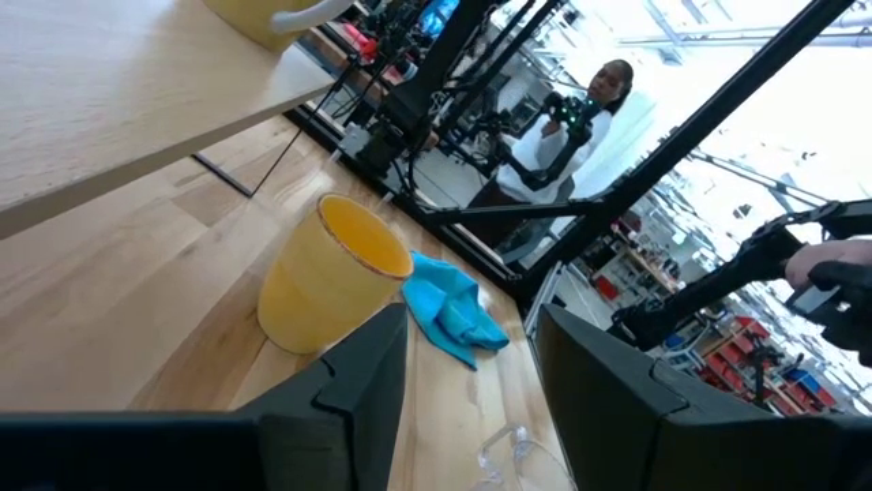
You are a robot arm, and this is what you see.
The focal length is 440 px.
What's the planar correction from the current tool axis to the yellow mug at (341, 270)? left 7.6 cm; down 5.9 cm
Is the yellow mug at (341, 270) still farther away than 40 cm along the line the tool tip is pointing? no
